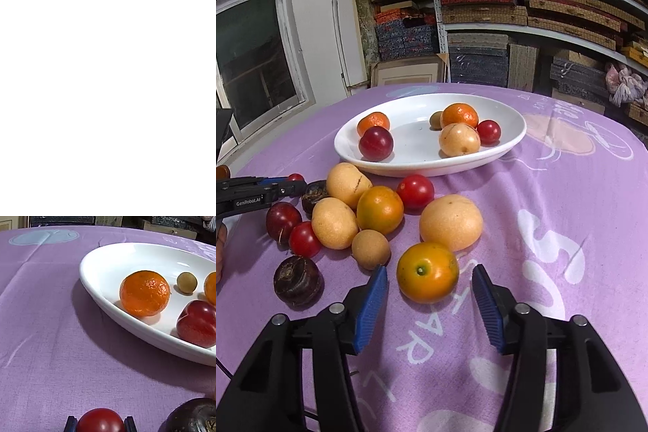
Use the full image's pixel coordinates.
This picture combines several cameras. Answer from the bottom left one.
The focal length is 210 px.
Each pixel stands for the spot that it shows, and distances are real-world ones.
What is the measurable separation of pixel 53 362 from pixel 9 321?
74 mm

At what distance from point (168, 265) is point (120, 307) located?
157 millimetres

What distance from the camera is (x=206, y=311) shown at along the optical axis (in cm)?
16.0

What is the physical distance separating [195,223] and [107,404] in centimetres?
138.5

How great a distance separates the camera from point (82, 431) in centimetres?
10.0

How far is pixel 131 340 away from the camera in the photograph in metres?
0.191

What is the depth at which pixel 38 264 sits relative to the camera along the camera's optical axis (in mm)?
314

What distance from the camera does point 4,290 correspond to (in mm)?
246

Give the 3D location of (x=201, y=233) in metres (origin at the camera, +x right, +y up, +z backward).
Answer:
(0.605, 0.623, -1.213)

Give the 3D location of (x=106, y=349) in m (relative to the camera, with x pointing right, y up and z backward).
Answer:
(-0.002, -0.022, -0.178)

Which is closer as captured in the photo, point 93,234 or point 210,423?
point 210,423

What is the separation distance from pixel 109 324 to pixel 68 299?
6.2 cm

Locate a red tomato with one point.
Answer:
(101, 431)

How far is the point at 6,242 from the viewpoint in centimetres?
43.1

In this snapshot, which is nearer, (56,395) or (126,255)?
(56,395)

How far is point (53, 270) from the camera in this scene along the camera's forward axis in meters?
0.298

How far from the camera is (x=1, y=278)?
10.86 inches
